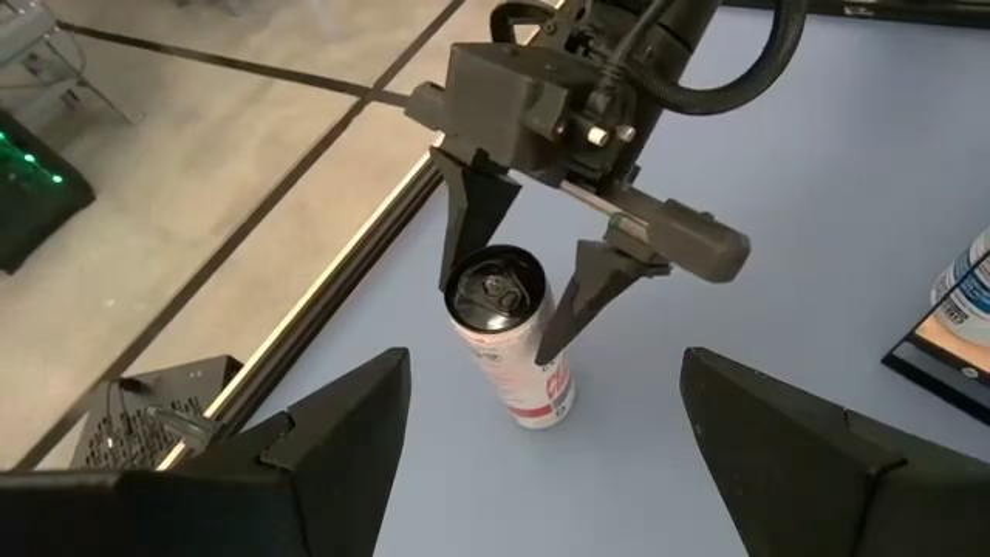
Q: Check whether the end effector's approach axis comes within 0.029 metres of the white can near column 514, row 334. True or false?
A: False.
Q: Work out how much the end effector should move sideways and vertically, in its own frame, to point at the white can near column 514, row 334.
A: 0.1 inches to the left, 2.4 inches down.
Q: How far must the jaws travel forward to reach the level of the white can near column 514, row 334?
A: 5.6 inches.
